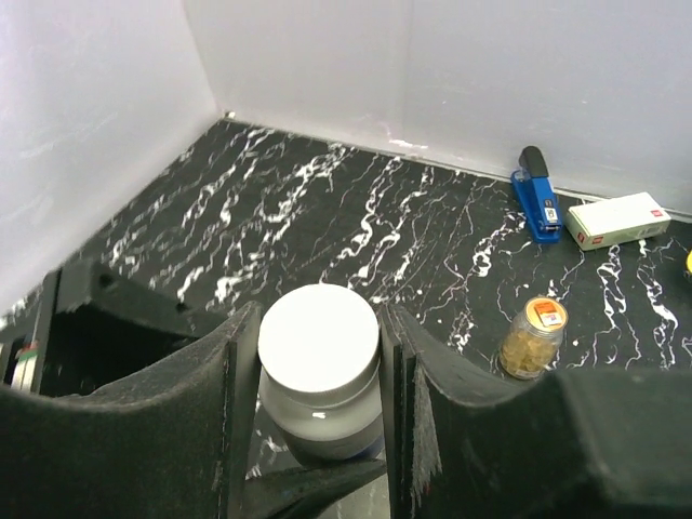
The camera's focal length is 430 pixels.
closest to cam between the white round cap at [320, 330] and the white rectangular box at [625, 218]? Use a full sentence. Comparing the white round cap at [320, 330] and the white rectangular box at [625, 218], the smaller distance from the camera belongs to the white round cap.
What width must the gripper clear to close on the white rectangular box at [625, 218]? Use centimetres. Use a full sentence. The span of the white rectangular box at [625, 218] from edge to edge is 6.1 cm.
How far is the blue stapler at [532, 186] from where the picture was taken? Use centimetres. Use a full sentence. The blue stapler at [532, 186] appears at a camera distance of 59.8 cm.
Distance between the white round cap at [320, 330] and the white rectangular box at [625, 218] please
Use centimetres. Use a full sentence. The estimated distance from the white rectangular box at [625, 218] to the white round cap at [320, 330] is 57.0 cm.
